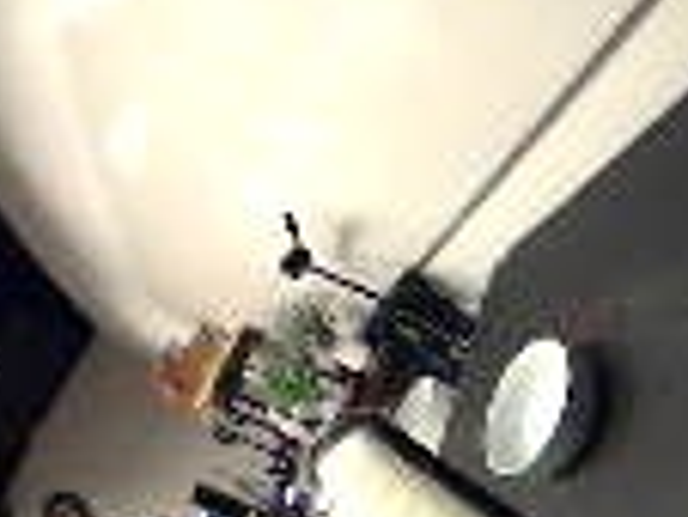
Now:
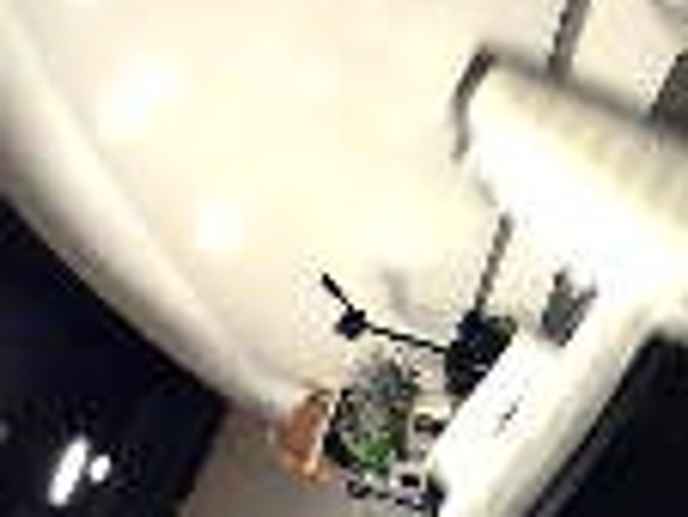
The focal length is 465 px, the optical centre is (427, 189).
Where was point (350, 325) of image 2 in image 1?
[295, 262]
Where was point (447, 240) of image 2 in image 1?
[420, 198]
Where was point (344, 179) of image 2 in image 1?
[343, 123]
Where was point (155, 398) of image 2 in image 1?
[25, 315]
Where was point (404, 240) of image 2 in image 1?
[377, 191]
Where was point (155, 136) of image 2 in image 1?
[143, 38]
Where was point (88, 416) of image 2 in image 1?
out of view
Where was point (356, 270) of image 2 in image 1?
[306, 210]
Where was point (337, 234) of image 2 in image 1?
[309, 173]
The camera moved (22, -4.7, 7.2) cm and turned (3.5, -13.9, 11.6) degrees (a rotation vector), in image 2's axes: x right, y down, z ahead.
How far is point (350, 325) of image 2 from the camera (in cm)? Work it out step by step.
In image 1: (295, 262)
Lens distortion: small
Corrected for the turn = (295, 262) rotated by (-3.5, 13.9, -11.6) degrees = (429, 302)
Parallax in x = 429 - 350 = 79 px
Pixels from centre = 429 - 427 = 2 px
Depth = (focal length * move right - pixels from centre * move ahead) / parallax = (465 * 22 - 2 * 7.2) / 79 = (10230 - 14.4) / 79 = 10215.6 / 79 = 129.3 cm
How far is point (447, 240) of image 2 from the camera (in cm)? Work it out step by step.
In image 1: (420, 198)
Lens distortion: small
Corrected for the turn = (420, 198) rotated by (-3.5, 13.9, -11.6) degrees = (539, 217)
Parallax in x = 539 - 447 = 92 px
Pixels from centre = 539 - 427 = 112 px
Depth = (focal length * move right - pixels from centre * move ahead) / parallax = (465 * 22 - 112 * 7.2) / 92 = (10230 - 806.4) / 92 = 9423.6 / 92 = 102.4 cm
